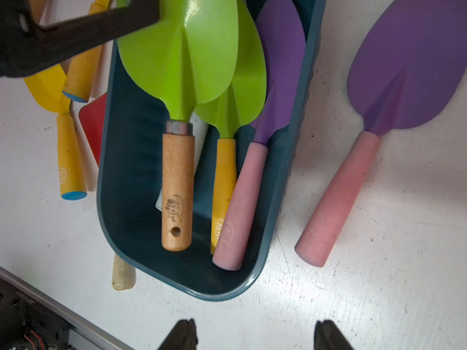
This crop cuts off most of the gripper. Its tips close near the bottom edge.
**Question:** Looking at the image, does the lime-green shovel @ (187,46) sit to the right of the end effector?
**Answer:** no

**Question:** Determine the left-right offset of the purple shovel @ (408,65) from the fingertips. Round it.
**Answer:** 4 inches right

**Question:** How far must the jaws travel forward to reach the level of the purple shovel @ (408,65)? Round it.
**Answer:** 6 inches

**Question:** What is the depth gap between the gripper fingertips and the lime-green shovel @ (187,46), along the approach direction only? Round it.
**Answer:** 5 inches

